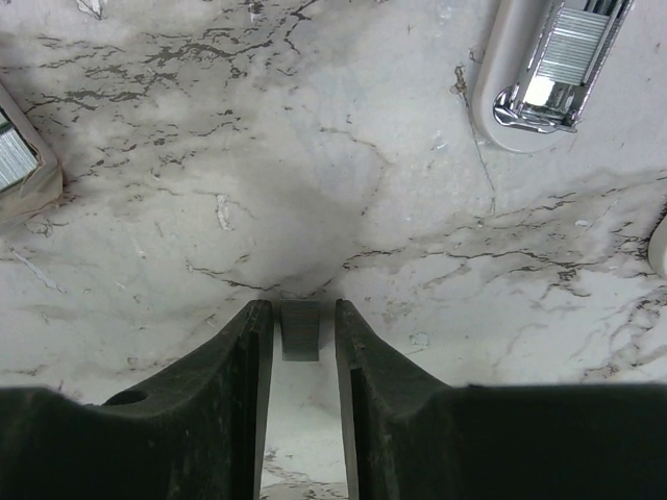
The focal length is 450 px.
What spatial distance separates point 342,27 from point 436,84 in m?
0.029

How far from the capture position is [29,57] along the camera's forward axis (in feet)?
0.384

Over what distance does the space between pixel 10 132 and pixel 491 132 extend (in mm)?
129

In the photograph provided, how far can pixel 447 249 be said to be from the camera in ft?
0.471

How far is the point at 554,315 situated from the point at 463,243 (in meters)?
0.044

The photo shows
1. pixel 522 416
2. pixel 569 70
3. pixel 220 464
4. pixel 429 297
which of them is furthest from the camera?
pixel 429 297

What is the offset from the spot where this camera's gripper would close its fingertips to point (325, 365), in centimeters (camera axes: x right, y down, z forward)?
(0.7, 2.2, 1.3)

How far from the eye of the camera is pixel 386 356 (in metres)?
0.094

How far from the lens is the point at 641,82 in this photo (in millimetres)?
124

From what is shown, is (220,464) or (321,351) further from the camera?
(321,351)

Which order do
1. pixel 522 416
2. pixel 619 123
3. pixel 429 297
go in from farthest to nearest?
pixel 429 297
pixel 619 123
pixel 522 416

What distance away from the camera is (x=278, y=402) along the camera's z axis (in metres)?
0.169

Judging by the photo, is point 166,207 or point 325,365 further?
point 325,365

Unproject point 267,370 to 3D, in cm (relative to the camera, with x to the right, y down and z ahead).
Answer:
(-2.0, 3.6, 13.6)

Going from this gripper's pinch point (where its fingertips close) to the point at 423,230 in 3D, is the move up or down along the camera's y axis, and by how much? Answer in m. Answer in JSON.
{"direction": "up", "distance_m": 0.026}

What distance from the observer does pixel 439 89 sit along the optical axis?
0.123 metres

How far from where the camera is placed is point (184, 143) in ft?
0.419

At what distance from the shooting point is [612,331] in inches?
6.23

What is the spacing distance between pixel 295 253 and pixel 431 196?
45 mm

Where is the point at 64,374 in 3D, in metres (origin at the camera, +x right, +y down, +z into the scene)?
(-0.100, 0.046, 0.162)

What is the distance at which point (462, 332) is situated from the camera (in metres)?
0.157

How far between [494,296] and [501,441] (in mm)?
127

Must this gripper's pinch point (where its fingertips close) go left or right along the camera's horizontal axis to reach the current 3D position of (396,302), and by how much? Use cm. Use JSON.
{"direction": "right", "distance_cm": 3.1}

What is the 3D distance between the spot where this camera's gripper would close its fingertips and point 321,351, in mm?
20

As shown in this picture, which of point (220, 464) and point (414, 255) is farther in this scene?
point (414, 255)

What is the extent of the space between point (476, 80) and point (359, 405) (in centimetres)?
9.5

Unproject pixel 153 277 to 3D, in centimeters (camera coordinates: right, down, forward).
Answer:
(-5.9, 0.9, 14.6)
